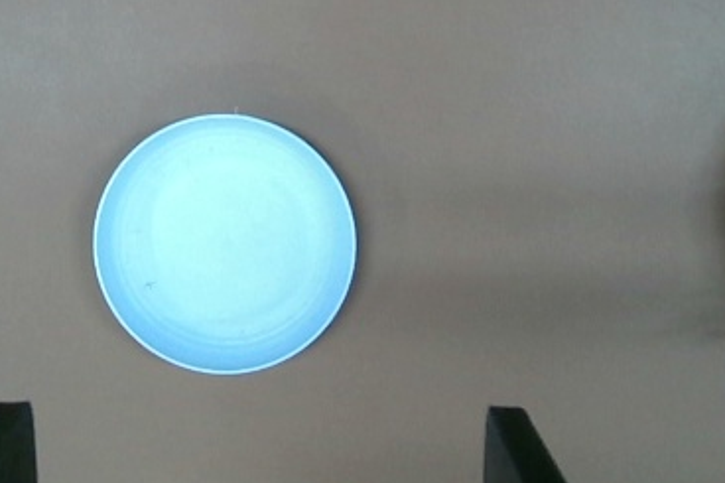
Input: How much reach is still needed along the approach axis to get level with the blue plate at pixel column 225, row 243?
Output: 426 millimetres.
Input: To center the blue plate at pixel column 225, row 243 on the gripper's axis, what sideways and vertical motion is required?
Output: Left 54 millimetres, down 38 millimetres.
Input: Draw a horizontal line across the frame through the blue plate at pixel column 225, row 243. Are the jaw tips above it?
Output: No.
